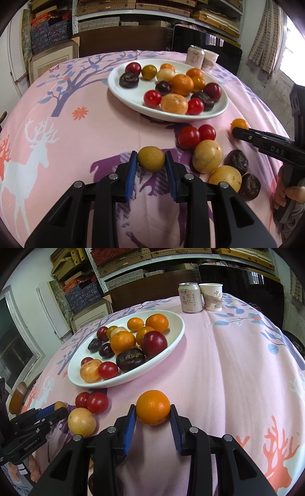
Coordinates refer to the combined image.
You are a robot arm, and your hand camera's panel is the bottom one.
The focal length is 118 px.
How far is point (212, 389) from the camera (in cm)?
12.9
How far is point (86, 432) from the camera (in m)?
0.117
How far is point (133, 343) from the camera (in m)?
0.198
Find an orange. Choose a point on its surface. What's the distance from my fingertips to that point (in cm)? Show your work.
Where the fingertips would meet: pixel (154, 410), depth ≈ 12.9 cm
Orange: pixel (153, 407), depth ≈ 10.4 cm
Ahead = object depth − fingertip depth = 10.4 − 12.9 = -2.5 cm
Right of the fingertips ≈ -0.1 cm
Down from the fingertips ≈ -1.0 cm
Total distance = √(ahead² + right² + down²) = √((-2.5)² + (-0.1)² + (-1.0)²) = 2.7 cm
